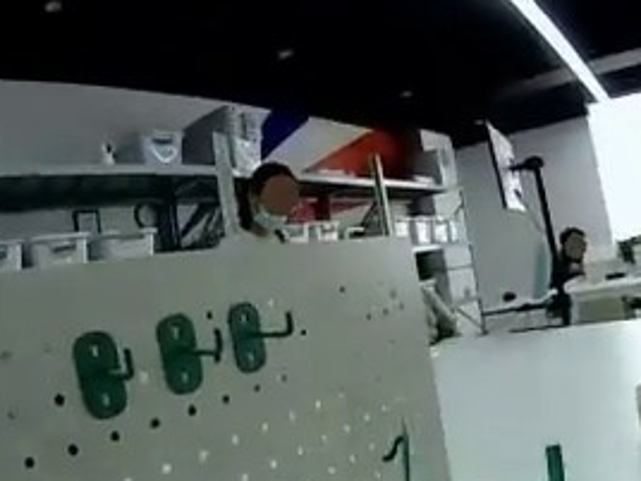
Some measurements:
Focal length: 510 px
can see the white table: Yes.
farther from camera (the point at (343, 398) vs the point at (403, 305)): The point at (403, 305).
